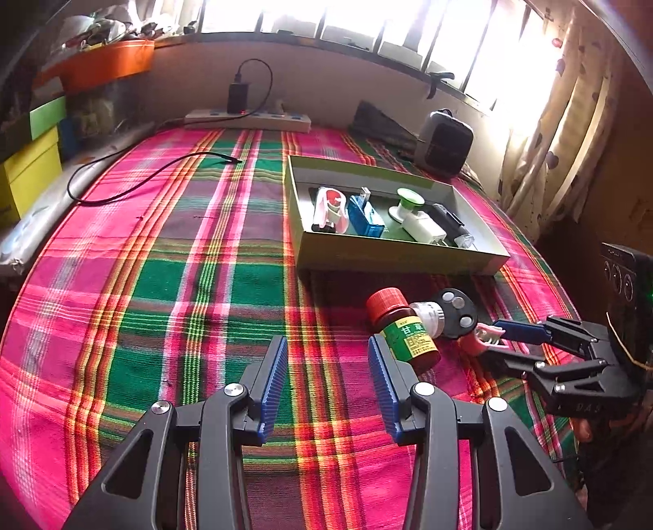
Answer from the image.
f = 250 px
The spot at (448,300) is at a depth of 18.5 cm.
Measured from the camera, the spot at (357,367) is 14.9 cm away.
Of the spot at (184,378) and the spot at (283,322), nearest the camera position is the spot at (184,378).
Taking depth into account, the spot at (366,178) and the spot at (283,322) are 22.0 cm apart.
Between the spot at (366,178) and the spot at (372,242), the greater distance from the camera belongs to the spot at (366,178).
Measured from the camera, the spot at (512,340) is 17.9 cm away.
